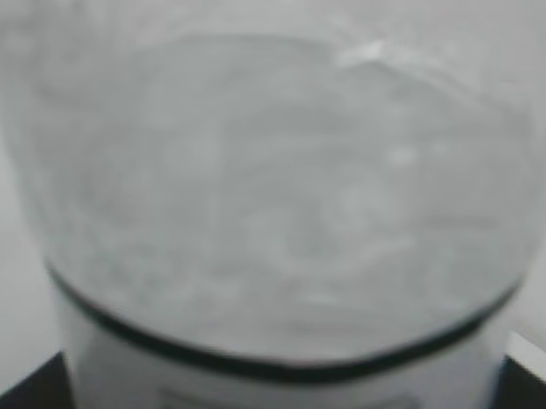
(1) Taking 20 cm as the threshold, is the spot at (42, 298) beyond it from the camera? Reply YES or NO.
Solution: YES
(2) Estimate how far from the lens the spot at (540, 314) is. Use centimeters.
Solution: About 45.1 cm
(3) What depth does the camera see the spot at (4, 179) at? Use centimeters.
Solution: About 51.6 cm
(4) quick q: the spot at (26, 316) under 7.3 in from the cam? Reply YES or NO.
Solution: NO
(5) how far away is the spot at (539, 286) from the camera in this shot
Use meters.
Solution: About 0.444 m
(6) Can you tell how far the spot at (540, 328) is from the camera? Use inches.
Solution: About 17.9 in
